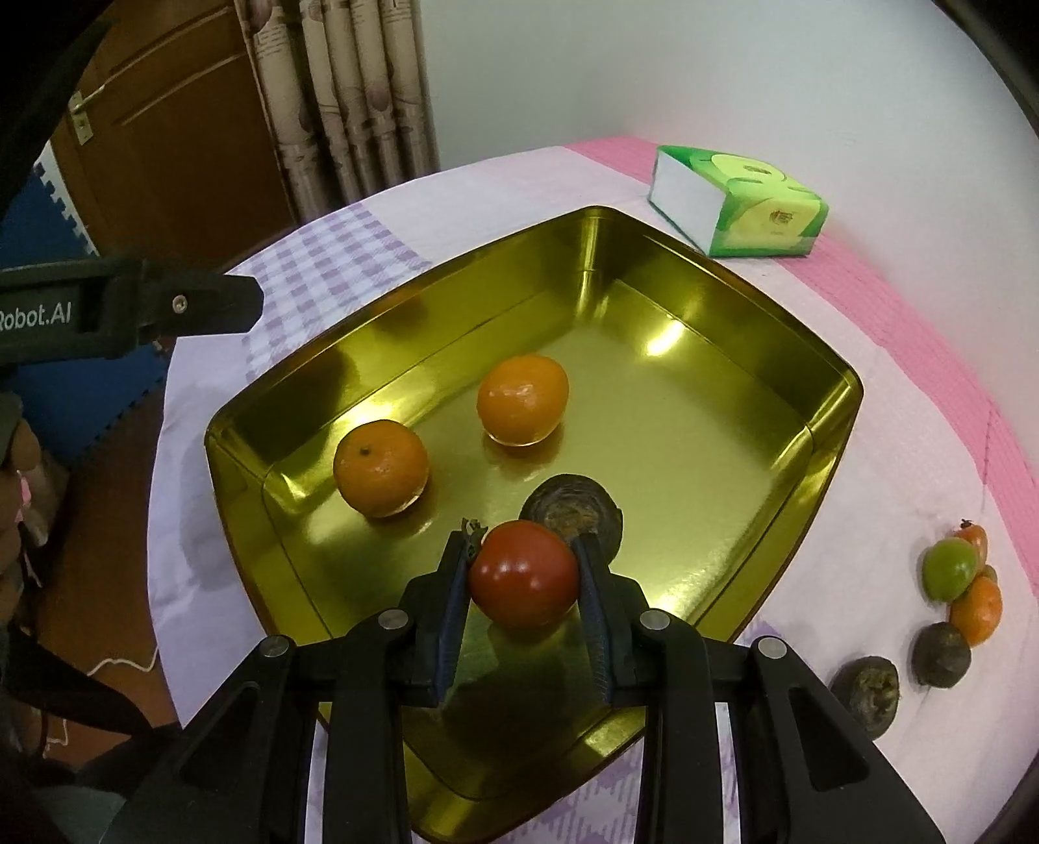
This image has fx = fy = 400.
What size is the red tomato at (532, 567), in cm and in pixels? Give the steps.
Physical size ≈ 2.9 cm
Endpoints: (485, 615), (561, 539)
Size in pixels = √((561 − 485)² + (615 − 539)²) = 107 px
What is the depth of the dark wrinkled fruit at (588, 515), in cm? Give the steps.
Physical size ≈ 3.4 cm
Endpoints: (536, 488), (622, 534)
Size in pixels = √((622 − 536)² + (534 − 488)²) = 98 px
Depth = focal length × physical size ÷ size in pixels = 400 × 3.4 ÷ 98 = 13.9 cm
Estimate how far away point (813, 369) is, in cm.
14.9
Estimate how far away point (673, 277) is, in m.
0.192
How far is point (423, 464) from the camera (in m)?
0.149
